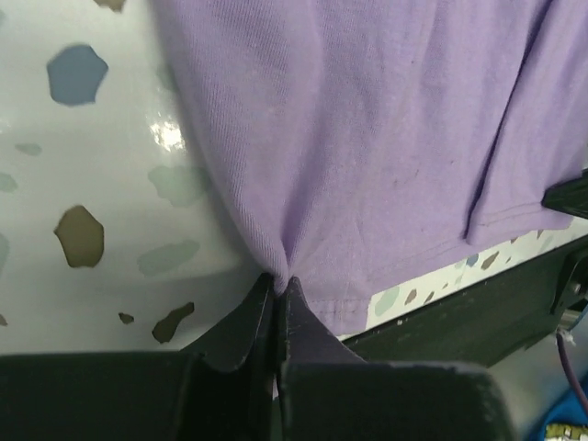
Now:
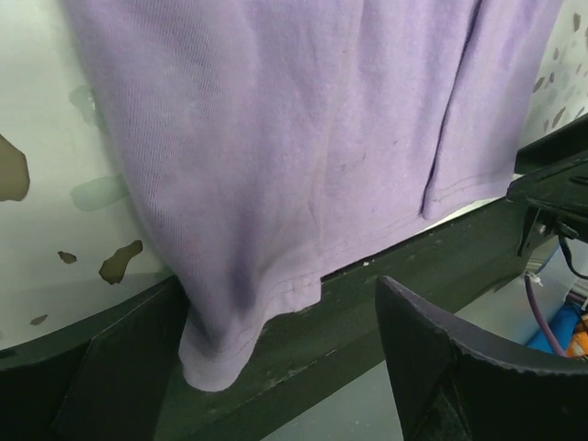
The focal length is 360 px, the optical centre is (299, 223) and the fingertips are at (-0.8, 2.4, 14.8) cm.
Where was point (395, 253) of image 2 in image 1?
[427, 312]
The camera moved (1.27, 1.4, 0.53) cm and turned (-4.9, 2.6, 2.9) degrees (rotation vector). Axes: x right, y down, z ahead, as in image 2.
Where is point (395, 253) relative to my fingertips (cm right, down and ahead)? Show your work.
Match in image 1: (427, 312)
Lens distortion: small
Corrected for the turn = (427, 312) rotated by (4.9, -2.6, -2.9) degrees = (410, 273)
Shift in y = 273 - 253 = 20 px
Pixels from centre = 273 - 223 = 50 px
Depth = (focal length × move down - pixels from centre × move ahead) / shift = (360 × 1.4 - 50 × 0.53) / 20 = (504 - 26.5) / 20 = 477.5 / 20 = 23.9 cm
Right of the camera = (x - centre x) × depth / focal length = (395 - 299) × 23.9 / 360 = 6.4 cm
Down from the camera = (y - centre y) × depth / focal length = (253 - 223) × 23.9 / 360 = 2.0 cm
From the fingertips = (right, down, depth) - fingertips = (6.4, 2.0, 23.9) - (-0.8, 2.4, 14.8) = (7.2, -0.4, 9.1) cm
Between the fingers? no
